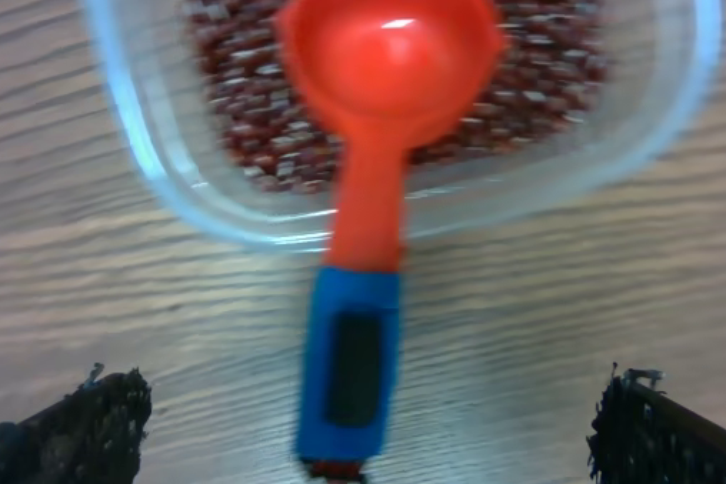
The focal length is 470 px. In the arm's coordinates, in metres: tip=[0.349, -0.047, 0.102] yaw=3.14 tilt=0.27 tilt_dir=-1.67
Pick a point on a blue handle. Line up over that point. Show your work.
Blue handle: at (355, 319)
Spot straight below the gripper: (375, 361)
Gap right in the picture ≈ -0.005 m
Gap up in the picture ≈ 0.010 m
Picture right, in the arm's axes = (cos(yaw), sin(yaw)) = (cos(3.14), sin(3.14)) = (-1.000, 0.002)
Picture up, in the arm's axes = (-sin(yaw), cos(yaw)) = (-0.002, -1.000)
Move = gap right × picture right + gap up × picture up = -0.005 × (-1.000, 0.002) + 0.010 × (-0.002, -1.000) = (0.005, -0.010) m
New position = tip + move = (0.349, -0.047) + (0.005, -0.010) = (0.354, -0.057) m
Distance to move = √(0.005² + (-0.010)²) = 0.011 m
Lined up before the move (within 0.02 m)? 0.011 < 0.02, so yes
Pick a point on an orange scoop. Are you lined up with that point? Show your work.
Orange scoop: at (392, 40)
Spot straight below the gripper: (375, 361)
Gap right in the picture ≈ 0.007 m
Gap up in the picture ≈ 0.089 m
Picture right, in the arm's axes = (cos(yaw), sin(yaw)) = (cos(3.14), sin(3.14)) = (-1.000, 0.002)
Picture up, in the arm's axes = (-sin(yaw), cos(yaw)) = (-0.002, -1.000)
Move = gap right × picture right + gap up × picture up = 0.007 × (-1.000, 0.002) + 0.089 × (-0.002, -1.000) = (-0.007, -0.089) m
New position = tip + move = (0.349, -0.047) + (-0.007, -0.089) = (0.342, -0.136) m
Distance to move = √((-0.007)² + (-0.089)²) = 0.089 m
Lined up (within 0.02 m)? 0.089 ≥ 0.02, so no
